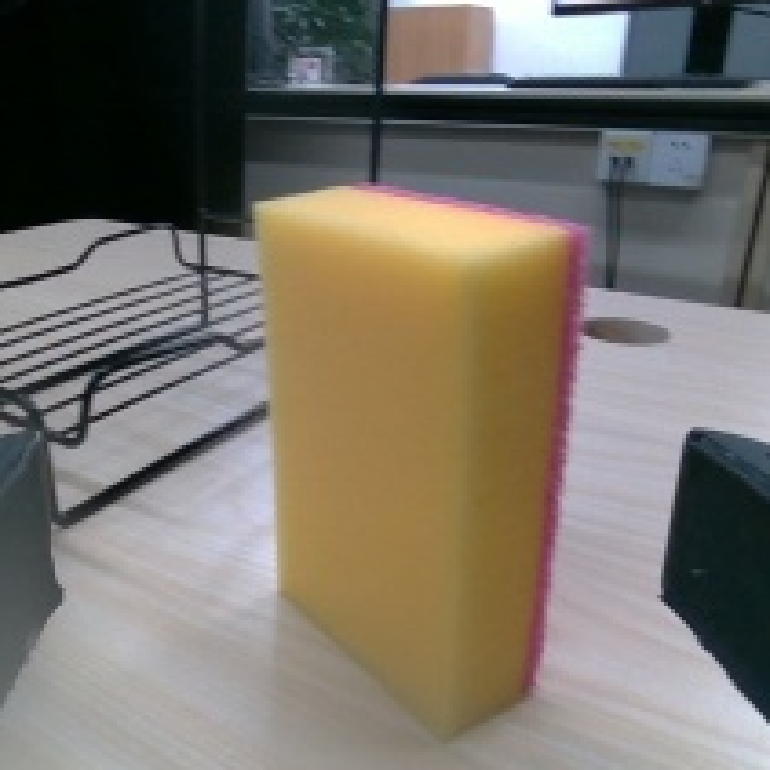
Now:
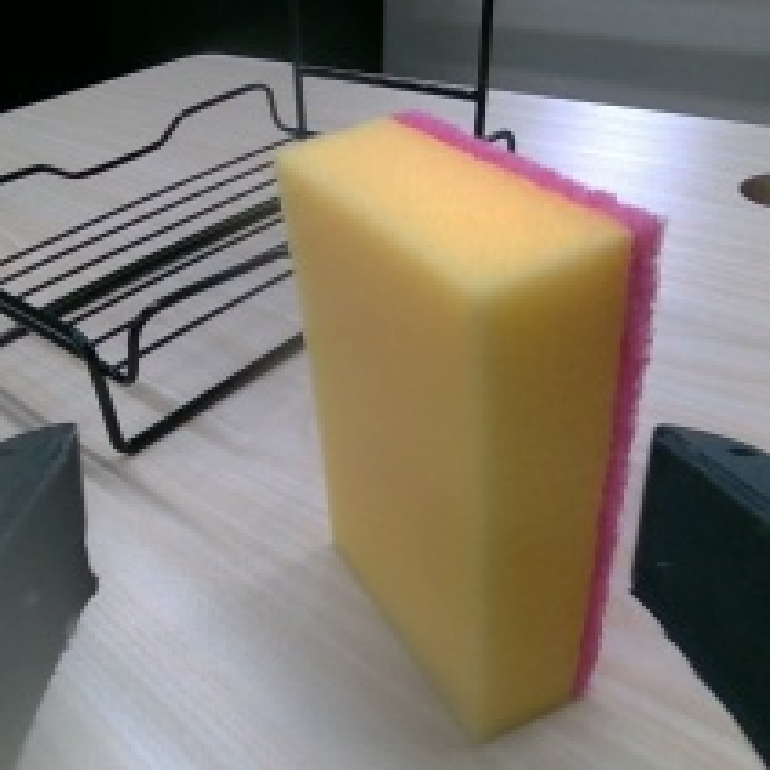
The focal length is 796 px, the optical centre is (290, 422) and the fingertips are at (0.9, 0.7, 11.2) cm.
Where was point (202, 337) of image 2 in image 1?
[121, 432]
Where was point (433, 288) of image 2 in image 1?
[422, 267]
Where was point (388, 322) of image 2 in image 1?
[372, 317]
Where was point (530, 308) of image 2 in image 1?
[504, 279]
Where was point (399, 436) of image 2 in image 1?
[374, 428]
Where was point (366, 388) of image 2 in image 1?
[339, 395]
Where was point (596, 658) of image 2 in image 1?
[541, 653]
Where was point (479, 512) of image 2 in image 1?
[459, 473]
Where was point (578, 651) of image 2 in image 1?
[527, 643]
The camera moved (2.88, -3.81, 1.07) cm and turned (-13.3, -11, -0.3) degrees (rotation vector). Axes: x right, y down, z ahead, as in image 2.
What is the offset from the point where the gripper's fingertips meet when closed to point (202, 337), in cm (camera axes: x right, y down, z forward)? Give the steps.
Same point in image 1: (121, 432)
Lens distortion: small
Without the rotation = (121, 432) rotated by (13.3, 11, 0.3) degrees = (275, 245)
Parallax in y = 245 − 337 = -92 px
Pixels from centre = 245 − 422 = -177 px
Depth = (focal length × move down − pixels from centre × move ahead) ÷ parallax = (796 × (-3.81) − (-177) × 1.07) ÷ (-92) = (-3032.76 − (-189.39)) ÷ (-92) = -2843.37 ÷ (-92) = 30.9 cm
Right of the camera = (x − centre x) × depth ÷ focal length = (202 − 290) × 30.9 ÷ 796 = -3.4 cm
Down from the camera = (y − centre y) × depth ÷ focal length = (337 − 422) × 30.9 ÷ 796 = -3.3 cm
From the fingertips = (right, down, depth) − fingertips = (-3.4, -3.3, 30.9) − (0.9, 0.7, 11.2) = (-4.3, -4.0, 19.7) cm
Between the fingers? no
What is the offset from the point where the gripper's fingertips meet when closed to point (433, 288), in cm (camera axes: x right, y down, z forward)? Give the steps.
Same point in image 1: (422, 267)
Lens distortion: small
Without the rotation = (422, 267) rotated by (13.3, 11, 0.3) degrees = (606, 48)
Parallax in y = 48 − 288 = -240 px
Pixels from centre = 48 − 422 = -374 px
Depth = (focal length × move down − pixels from centre × move ahead) ÷ parallax = (796 × (-3.81) − (-374) × 1.07) ÷ (-240) = (-3032.76 − (-400.18)) ÷ (-240) = -2632.58 ÷ (-240) = 11.0 cm
Right of the camera = (x − centre x) × depth ÷ focal length = (433 − 290) × 11.0 ÷ 796 = 2.0 cm
Down from the camera = (y − centre y) × depth ÷ focal length = (288 − 422) × 11.0 ÷ 796 = -1.9 cm
From the fingertips = (right, down, depth) − fingertips = (2.0, -1.9, 11.0) − (0.9, 0.7, 11.2) = (1.1, -2.6, -0.2) cm
Between the fingers? no
